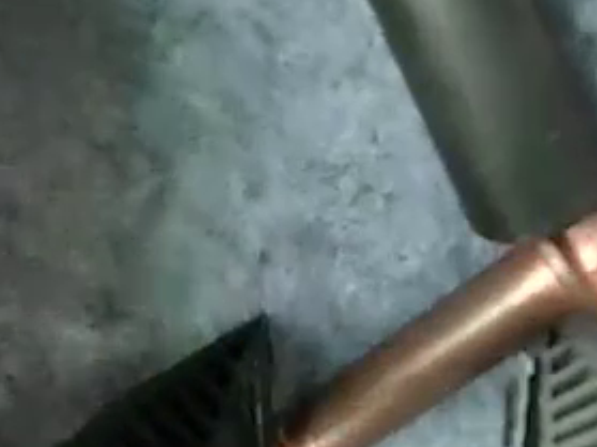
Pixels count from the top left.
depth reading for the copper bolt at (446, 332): 11 cm
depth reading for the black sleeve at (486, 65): 9 cm
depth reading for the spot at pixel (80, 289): 12 cm
